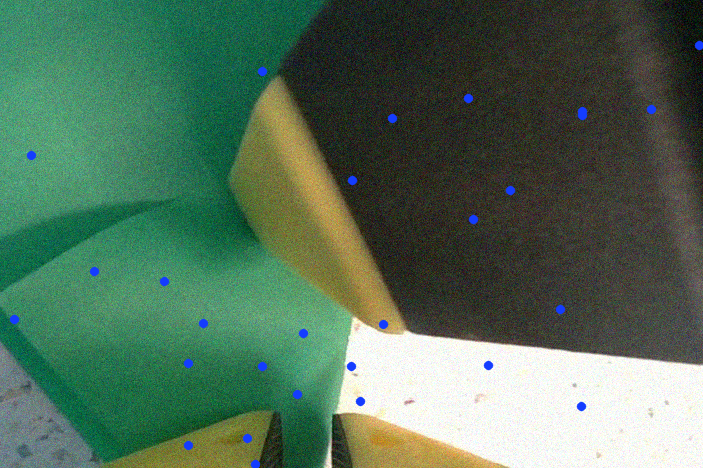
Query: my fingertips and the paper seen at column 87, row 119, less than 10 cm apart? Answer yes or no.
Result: yes
